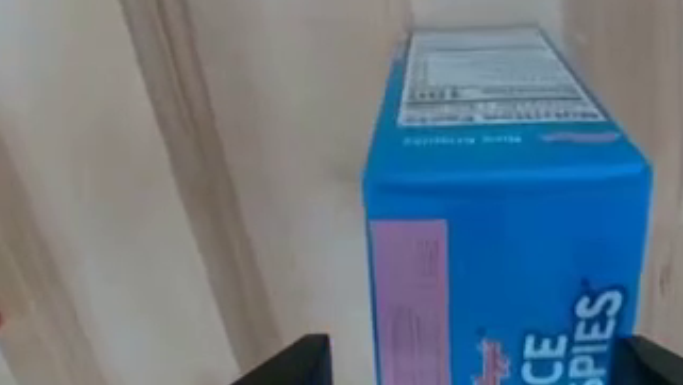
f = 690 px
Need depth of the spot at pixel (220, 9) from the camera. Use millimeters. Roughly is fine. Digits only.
185

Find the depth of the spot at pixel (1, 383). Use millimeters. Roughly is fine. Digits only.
232

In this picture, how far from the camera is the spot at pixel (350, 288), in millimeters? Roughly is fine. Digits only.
209

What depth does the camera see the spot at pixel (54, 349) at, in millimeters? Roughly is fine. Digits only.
226

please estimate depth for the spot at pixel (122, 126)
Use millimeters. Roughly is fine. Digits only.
198

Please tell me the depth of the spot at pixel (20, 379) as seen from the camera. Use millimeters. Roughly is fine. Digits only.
231

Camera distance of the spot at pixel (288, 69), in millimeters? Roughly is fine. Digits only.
188

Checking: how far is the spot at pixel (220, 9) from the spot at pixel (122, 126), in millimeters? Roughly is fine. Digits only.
43

